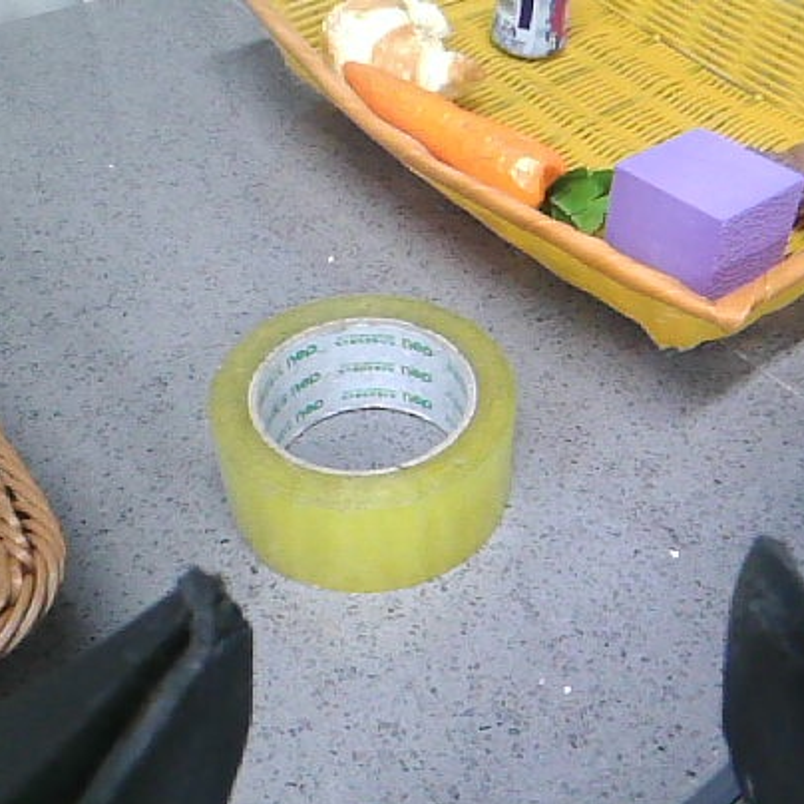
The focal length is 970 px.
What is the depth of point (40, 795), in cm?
7.1
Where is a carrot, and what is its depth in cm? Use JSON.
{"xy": [500, 158], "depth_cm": 47.3}
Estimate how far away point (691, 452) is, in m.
0.405
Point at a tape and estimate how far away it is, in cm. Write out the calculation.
Pixel: (385, 528)
Edges: (215, 443), (510, 443)
Apparent size = 510 - 215 = 295 px
True size ≈ 10.1 cm
Distance = focal length · true size / apparent size = 970 · 10.1 / 295 = 33.2 cm
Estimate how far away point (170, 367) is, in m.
0.428
